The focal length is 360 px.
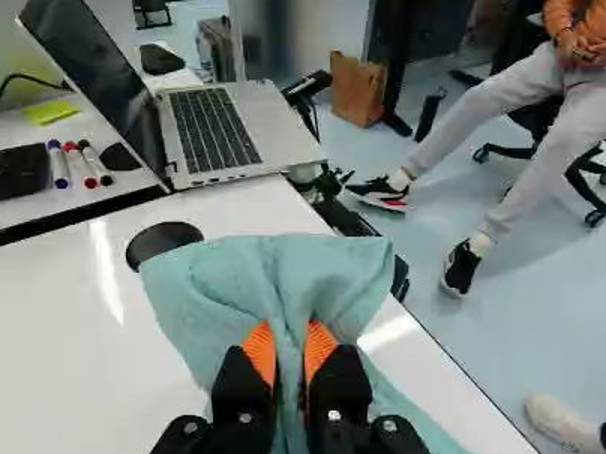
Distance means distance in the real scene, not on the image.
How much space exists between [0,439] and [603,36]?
199.2cm

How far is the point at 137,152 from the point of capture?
434mm

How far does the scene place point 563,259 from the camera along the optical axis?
1495mm

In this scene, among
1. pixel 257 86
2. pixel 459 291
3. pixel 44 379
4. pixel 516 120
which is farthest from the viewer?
pixel 516 120

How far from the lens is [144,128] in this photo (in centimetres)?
51.9

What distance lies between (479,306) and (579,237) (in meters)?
0.679

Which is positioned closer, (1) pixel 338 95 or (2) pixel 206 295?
(2) pixel 206 295

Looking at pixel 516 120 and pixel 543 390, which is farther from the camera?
pixel 516 120

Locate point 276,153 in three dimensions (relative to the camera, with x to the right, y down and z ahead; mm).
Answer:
(-40, -105, 540)

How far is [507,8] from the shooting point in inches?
109.93

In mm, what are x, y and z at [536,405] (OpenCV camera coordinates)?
(662, 506, 981)

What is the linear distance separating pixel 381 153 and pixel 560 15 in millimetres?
889

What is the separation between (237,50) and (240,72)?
0.387ft

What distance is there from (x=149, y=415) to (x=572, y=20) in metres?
1.975

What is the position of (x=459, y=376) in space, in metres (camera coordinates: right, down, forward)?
(0.137, 0.131, 0.304)

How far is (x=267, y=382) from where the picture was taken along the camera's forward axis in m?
0.120

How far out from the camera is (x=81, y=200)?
0.468m

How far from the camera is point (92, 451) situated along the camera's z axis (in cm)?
24.4

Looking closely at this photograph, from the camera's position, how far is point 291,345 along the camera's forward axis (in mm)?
142

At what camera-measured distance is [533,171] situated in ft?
4.350

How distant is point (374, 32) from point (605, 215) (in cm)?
160.5

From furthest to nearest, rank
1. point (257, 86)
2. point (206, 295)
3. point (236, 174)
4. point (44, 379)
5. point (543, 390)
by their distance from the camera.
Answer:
point (543, 390) → point (257, 86) → point (236, 174) → point (44, 379) → point (206, 295)

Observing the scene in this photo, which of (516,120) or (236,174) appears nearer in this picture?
(236,174)
